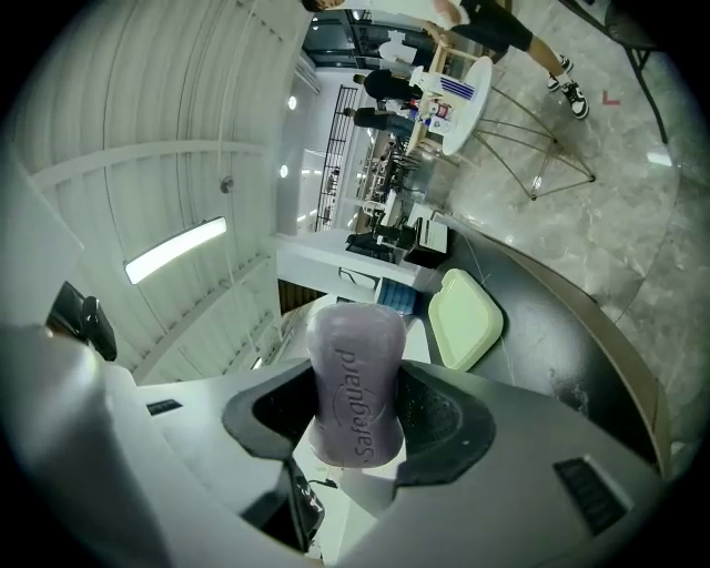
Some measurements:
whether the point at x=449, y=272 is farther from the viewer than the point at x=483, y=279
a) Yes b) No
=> a
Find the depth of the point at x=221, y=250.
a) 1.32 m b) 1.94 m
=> b
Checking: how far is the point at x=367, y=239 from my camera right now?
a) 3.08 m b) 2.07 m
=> a
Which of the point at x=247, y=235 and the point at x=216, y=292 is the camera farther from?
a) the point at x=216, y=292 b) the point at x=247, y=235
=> b
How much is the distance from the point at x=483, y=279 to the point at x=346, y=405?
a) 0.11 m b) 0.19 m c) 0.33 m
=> b
